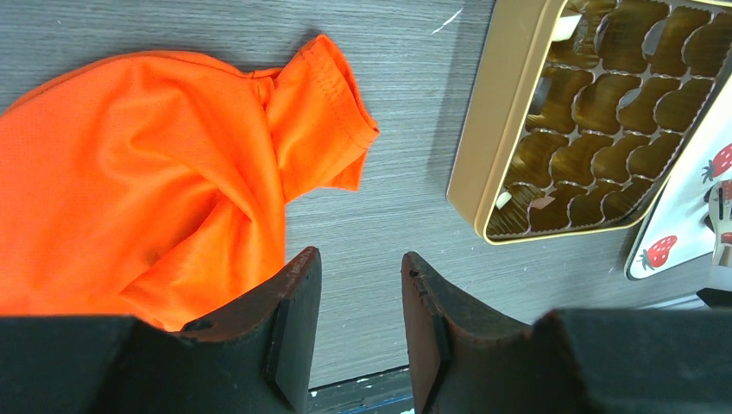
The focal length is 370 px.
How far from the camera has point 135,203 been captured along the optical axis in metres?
0.220

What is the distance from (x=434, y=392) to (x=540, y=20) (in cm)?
21.4

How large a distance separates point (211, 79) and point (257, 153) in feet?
0.158

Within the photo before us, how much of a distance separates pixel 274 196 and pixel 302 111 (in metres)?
0.059

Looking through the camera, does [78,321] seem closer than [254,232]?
Yes

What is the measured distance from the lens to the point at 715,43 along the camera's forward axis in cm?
25.9

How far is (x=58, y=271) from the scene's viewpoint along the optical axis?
240 mm

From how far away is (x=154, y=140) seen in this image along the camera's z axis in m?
0.204

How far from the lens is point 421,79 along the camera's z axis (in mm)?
258

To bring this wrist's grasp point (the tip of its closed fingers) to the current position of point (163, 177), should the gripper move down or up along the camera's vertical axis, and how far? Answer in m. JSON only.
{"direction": "up", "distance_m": 0.037}

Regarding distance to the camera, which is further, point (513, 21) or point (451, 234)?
point (451, 234)

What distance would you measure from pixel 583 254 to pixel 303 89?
39.8 centimetres

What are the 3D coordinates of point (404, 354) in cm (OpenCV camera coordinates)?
(4.5, 17.1, 43.8)

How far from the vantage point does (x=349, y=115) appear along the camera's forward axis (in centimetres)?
22.0

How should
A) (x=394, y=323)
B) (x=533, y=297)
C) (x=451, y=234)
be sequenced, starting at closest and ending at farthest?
1. (x=451, y=234)
2. (x=394, y=323)
3. (x=533, y=297)

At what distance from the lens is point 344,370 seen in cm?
41.6

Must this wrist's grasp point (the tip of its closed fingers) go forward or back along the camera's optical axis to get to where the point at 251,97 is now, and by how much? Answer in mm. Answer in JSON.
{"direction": "forward", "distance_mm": 60}

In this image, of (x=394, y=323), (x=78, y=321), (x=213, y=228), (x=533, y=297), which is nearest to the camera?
(x=78, y=321)

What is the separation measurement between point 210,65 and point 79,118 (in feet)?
0.238

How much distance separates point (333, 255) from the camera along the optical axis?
0.319 m

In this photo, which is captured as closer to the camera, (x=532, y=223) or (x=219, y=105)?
(x=219, y=105)

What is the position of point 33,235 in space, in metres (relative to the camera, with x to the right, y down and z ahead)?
(-0.200, 0.015, 0.222)

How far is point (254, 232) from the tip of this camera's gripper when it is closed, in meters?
0.101

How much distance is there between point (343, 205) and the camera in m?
0.294

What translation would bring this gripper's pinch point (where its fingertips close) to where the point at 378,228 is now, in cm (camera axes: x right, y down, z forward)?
(1.3, -0.1, 16.9)

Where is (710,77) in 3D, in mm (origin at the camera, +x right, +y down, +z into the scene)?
(254, -97, 272)
